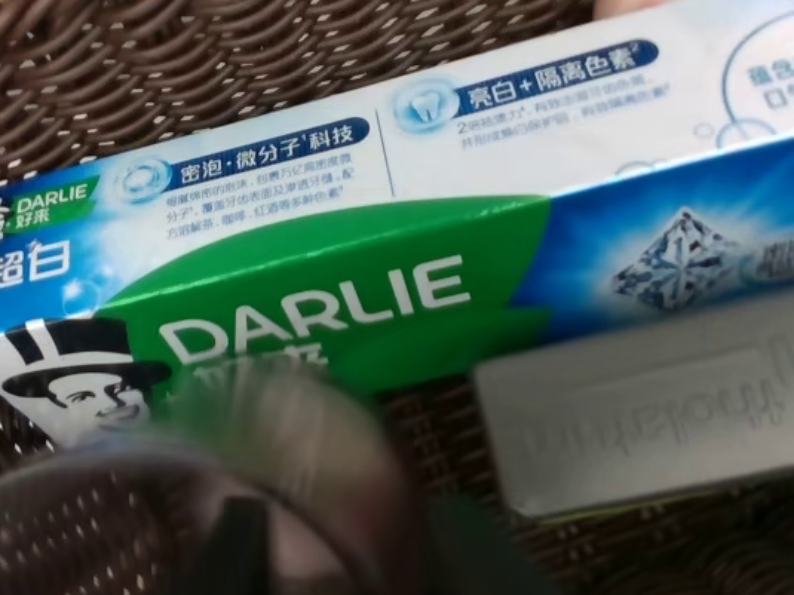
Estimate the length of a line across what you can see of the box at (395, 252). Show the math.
True span ~ 7.1 cm
Endpoints: (352, 92), (429, 377)
Span in pixels = sqrt((429 - 352)**2 + (377 - 92)**2) = 295 px
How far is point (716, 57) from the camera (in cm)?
18.1
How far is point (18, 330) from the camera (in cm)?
18.6
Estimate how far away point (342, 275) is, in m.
0.18
